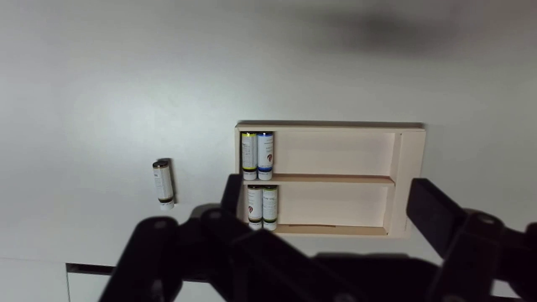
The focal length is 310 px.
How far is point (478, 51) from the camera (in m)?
0.456
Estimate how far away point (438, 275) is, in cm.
7.8
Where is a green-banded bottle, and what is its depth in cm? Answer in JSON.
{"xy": [270, 205], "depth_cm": 50.1}
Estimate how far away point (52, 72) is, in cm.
45.0
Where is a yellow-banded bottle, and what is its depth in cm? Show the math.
Position in the image: (249, 152)
Edge pixels: (249, 131), (249, 179)
Span in pixels = 179 - 131 = 48 px
Real span ≈ 7.7 cm
Depth = focal length · real span / span in pixels = 310 · 7.7 / 48 = 49.7 cm
